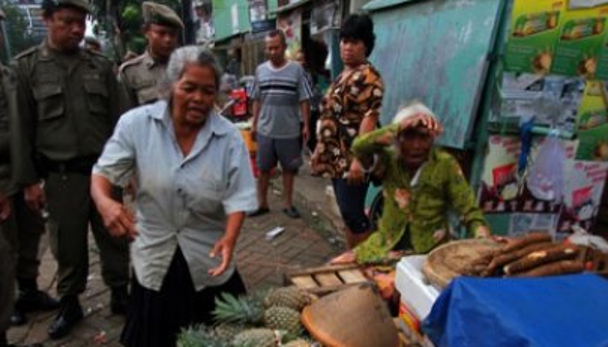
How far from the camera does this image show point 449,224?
3.20m

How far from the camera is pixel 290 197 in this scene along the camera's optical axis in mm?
6207

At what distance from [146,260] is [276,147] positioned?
362cm

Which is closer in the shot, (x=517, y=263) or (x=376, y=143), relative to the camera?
(x=517, y=263)

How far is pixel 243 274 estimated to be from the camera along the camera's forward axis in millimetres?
4464

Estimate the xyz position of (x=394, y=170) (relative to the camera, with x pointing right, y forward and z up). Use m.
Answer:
(0.65, 3.14, 0.02)

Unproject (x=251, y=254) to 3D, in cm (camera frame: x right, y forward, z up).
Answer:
(-60, 496, -95)

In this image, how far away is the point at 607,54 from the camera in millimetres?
3665

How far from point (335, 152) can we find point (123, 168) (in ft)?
7.14

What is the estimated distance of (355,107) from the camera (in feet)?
12.6

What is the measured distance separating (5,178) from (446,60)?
3.80m

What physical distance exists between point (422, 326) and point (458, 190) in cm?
124

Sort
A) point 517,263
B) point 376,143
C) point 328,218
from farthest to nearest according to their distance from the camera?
point 328,218
point 376,143
point 517,263

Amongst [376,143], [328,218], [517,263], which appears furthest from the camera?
[328,218]

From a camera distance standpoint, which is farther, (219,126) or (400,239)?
(400,239)

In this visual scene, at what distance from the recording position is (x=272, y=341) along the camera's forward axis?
2064 millimetres

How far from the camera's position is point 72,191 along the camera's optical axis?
3.32 m

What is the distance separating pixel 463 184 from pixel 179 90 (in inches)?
76.6

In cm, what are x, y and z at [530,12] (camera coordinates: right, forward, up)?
(170, 333, 120)

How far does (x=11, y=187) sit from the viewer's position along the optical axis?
3375 millimetres

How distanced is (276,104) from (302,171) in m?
2.41

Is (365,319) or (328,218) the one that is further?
(328,218)

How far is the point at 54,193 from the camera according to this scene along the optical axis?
10.8 feet
